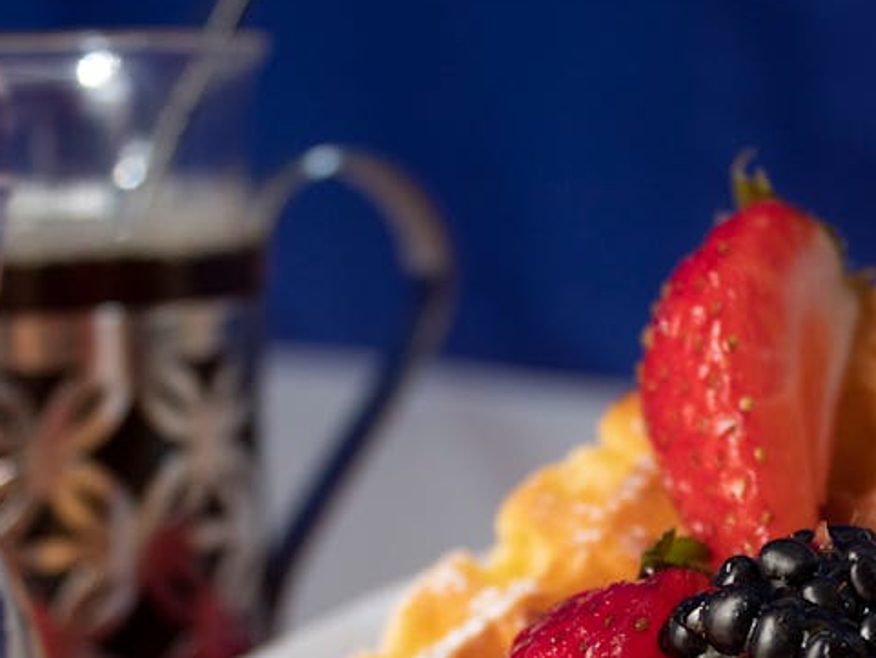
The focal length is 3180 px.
Depth of the mug handle at x=396, y=354 from the viewer?
=> 49.4 cm
Looking at this picture, how long is the mug handle at x=396, y=354?
=> 7.3 cm
What's the length of the vector from the glass mug at x=119, y=343 to the mug handle at x=396, y=354?
=> 7.4 cm
